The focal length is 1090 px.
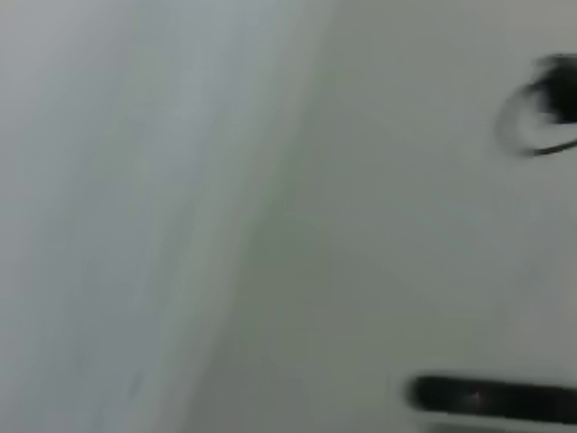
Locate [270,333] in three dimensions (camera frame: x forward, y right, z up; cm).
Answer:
(172.4, -2.8, -18.5)

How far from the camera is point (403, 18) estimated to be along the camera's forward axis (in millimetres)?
1779

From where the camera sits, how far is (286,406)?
5.593 ft

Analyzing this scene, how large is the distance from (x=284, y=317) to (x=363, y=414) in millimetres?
195

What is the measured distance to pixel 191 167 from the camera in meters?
1.334

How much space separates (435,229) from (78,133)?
86.7 cm

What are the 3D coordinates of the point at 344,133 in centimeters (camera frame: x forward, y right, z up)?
(176.1, 8.8, 13.1)

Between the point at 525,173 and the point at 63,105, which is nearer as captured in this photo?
the point at 63,105

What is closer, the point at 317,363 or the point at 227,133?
the point at 227,133

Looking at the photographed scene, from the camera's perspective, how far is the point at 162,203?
1.265 m

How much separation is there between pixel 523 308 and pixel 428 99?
356 mm

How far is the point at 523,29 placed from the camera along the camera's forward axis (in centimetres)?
176.0

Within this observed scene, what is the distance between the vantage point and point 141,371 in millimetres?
1397

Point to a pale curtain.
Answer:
(0, 212)

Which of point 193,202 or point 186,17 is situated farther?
point 193,202

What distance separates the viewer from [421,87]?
5.776 ft

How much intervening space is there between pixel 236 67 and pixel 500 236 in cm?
55.3

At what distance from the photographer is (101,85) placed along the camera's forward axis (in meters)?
0.985
